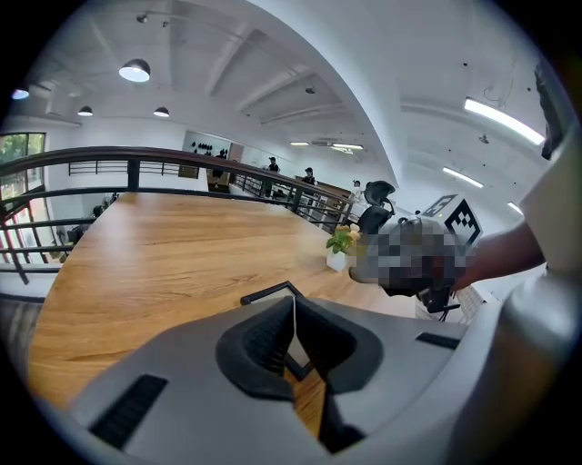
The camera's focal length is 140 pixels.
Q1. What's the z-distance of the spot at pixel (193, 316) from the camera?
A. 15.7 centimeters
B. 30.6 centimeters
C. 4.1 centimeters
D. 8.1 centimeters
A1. A

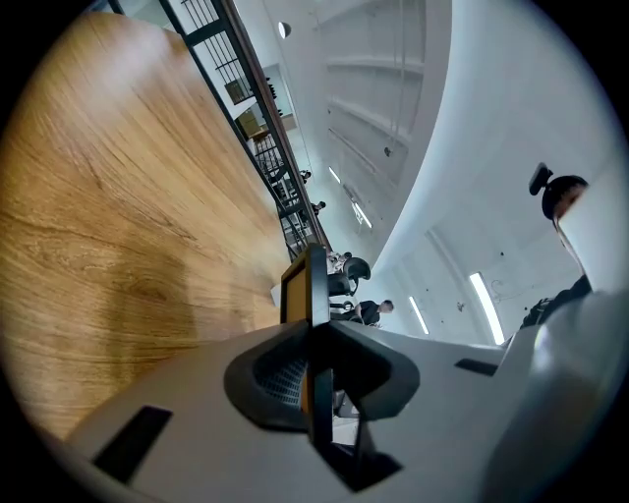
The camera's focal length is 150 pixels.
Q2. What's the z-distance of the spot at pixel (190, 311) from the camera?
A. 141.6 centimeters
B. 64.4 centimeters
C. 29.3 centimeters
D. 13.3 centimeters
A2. D

